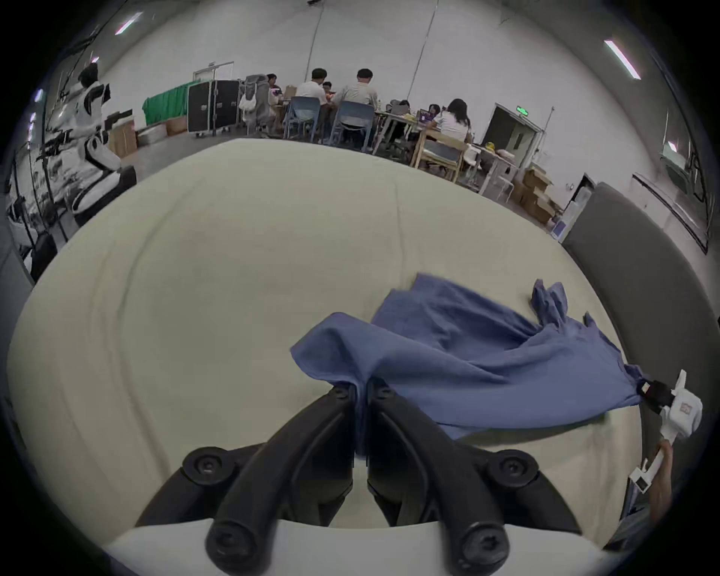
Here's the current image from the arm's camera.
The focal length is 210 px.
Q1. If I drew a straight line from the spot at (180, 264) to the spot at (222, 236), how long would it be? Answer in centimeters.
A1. approx. 8.4 centimeters

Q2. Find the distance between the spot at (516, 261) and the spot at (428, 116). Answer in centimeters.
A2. approx. 294.6 centimeters

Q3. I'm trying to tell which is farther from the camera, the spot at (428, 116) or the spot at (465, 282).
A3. the spot at (428, 116)

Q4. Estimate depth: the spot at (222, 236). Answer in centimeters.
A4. approx. 29.6 centimeters

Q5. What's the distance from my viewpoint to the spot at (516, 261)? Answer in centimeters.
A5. approx. 47.7 centimeters

